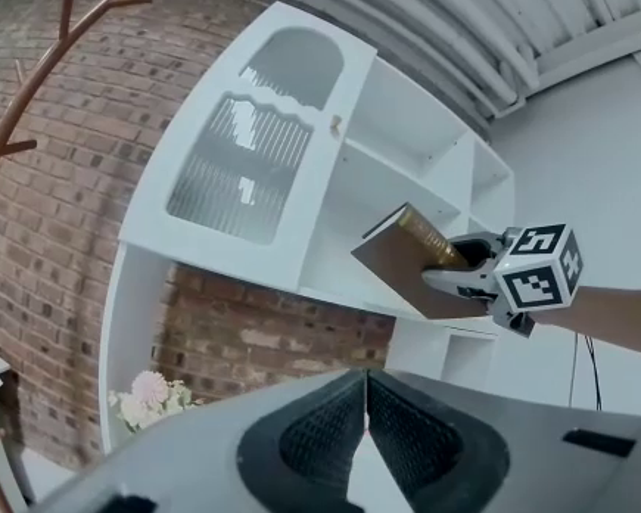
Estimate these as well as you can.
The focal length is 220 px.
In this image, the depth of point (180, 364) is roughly 23.1 inches.
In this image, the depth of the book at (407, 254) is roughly 11.9 inches.
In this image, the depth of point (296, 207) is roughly 14.9 inches.
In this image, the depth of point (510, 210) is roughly 25.2 inches.
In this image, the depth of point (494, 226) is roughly 27.2 inches.
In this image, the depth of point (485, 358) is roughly 22.9 inches.
